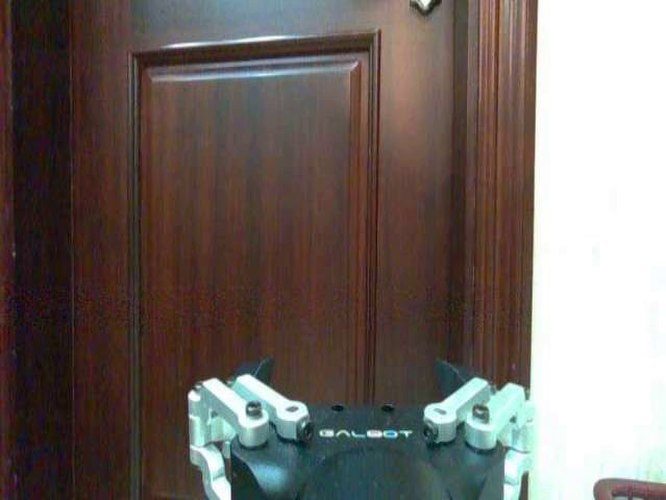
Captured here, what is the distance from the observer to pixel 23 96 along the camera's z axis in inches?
21.88

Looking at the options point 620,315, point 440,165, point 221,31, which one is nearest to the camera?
point 620,315

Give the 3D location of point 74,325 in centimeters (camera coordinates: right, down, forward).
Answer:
(-47.9, 10.5, 63.7)

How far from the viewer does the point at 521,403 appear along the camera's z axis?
0.484 feet

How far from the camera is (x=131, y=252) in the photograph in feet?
2.050

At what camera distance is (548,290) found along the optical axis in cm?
41.6

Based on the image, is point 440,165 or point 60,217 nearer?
point 440,165

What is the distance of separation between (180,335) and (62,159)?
1.037 feet

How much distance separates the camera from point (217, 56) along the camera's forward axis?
23.34 inches

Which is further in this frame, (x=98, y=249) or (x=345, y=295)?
(x=98, y=249)

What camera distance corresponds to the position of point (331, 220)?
0.567 m

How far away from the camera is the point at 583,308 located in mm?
408

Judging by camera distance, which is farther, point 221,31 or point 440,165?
point 221,31

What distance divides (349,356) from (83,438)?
0.520 m

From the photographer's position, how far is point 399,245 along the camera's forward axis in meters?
0.547

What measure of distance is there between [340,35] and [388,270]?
29.9cm

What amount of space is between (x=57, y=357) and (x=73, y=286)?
0.097 metres

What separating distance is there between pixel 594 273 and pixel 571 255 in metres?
0.030

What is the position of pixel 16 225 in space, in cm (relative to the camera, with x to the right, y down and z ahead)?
(-50.2, -2.9, 54.7)

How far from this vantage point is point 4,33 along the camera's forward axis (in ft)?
1.758

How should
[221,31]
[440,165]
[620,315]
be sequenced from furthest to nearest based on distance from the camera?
[221,31]
[440,165]
[620,315]

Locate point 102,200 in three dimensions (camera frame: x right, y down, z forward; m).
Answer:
(-0.421, -0.068, 0.629)

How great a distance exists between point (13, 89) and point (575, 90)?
80.9 centimetres
